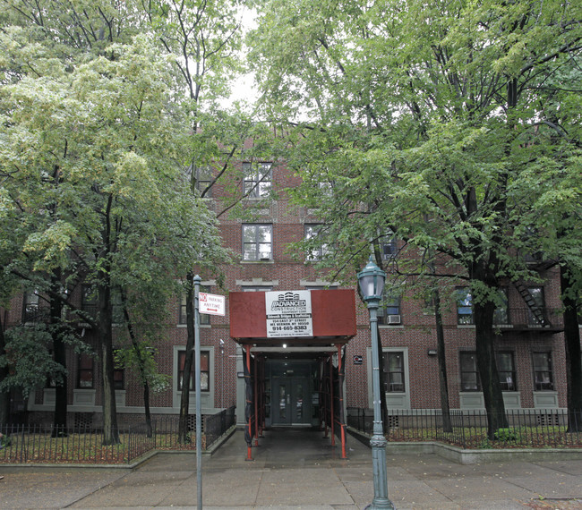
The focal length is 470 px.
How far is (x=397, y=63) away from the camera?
13445 mm

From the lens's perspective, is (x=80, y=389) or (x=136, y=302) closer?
(x=136, y=302)

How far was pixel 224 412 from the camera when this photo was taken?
17484mm

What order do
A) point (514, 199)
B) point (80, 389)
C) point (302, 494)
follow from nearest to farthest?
point (302, 494)
point (514, 199)
point (80, 389)

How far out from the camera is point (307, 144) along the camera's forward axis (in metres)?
14.5

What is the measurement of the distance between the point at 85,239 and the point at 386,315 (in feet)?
49.3

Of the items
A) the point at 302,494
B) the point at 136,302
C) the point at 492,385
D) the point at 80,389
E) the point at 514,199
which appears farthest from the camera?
the point at 80,389

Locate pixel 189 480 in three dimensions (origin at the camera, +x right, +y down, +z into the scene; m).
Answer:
(-2.33, 5.18, 10.70)

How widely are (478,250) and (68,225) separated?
11.0 metres

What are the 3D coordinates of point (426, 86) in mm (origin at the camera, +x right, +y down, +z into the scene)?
(3906, -4859, 13438)

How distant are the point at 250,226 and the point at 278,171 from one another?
10.8 ft

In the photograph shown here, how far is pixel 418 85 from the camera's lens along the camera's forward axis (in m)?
13.4

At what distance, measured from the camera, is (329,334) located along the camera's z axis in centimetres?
1234

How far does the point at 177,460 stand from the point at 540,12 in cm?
1558

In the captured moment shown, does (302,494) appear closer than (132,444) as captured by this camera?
Yes

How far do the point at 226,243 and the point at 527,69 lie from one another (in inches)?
601

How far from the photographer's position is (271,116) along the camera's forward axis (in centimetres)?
1519

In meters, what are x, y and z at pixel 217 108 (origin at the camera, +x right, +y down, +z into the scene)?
(-2.57, -5.10, 16.25)

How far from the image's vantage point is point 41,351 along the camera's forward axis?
18609 mm

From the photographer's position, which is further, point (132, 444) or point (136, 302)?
point (136, 302)

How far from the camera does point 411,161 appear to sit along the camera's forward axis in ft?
36.7

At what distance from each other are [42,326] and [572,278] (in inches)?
757

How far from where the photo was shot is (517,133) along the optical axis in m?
12.5
